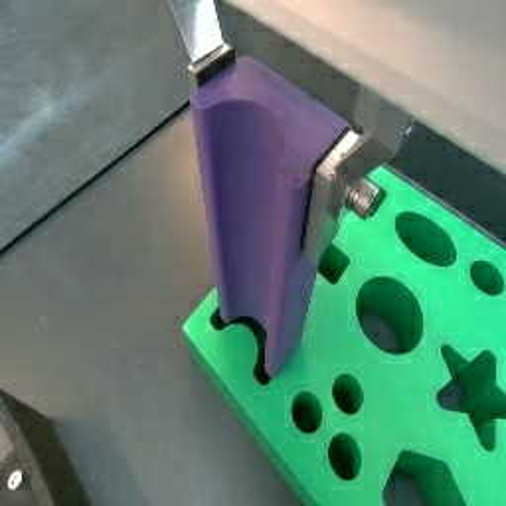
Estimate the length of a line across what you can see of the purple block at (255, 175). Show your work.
Real span ≈ 13.9 cm
Opposite edges: (225, 321), (277, 75)
Span in pixels = √((277 - 225)² + (321 - 75)²) = 251 px
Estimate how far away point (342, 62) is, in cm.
7.7
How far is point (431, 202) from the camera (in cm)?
29.2
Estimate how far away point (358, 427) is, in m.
0.208
